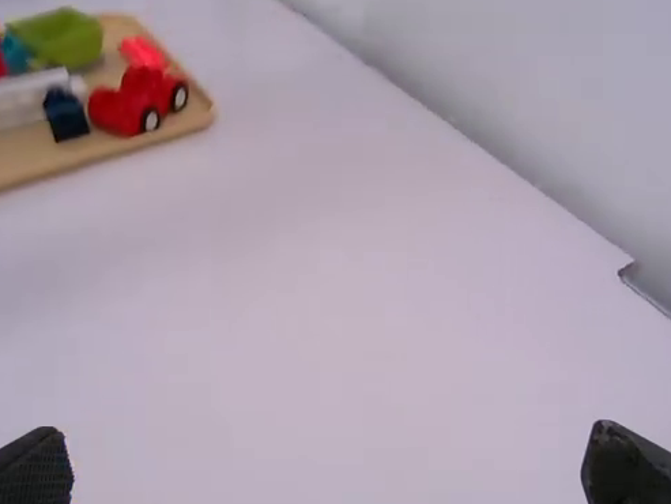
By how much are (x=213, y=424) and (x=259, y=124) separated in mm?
311

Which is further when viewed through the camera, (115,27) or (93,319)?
(115,27)

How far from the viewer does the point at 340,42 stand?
68.8 centimetres

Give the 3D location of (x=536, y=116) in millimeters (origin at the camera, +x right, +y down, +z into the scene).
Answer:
(184, -124, 493)

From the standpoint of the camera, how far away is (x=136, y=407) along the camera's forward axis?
1.027 ft

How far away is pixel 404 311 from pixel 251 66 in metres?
0.366

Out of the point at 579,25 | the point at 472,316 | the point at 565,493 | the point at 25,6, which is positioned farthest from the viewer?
the point at 25,6

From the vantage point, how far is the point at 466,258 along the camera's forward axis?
0.423 metres

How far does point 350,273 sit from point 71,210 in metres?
0.229

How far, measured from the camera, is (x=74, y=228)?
0.409m

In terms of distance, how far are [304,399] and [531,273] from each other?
0.680 ft

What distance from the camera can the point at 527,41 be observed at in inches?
18.68

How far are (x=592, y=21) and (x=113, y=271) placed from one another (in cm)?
41.4

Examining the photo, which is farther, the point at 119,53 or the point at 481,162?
the point at 119,53

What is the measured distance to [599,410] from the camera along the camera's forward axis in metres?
0.339

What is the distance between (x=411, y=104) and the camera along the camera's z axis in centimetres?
57.4

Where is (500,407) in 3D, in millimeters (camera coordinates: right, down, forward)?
(103, 97, 334)

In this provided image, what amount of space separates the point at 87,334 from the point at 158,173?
0.169m

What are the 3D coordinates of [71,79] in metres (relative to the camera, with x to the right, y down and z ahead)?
(-0.256, -0.167, 0.509)

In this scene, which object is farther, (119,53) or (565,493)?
(119,53)

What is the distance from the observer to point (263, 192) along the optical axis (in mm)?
455

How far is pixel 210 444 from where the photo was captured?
0.302m

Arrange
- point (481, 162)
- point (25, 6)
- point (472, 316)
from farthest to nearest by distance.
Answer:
point (25, 6) → point (481, 162) → point (472, 316)
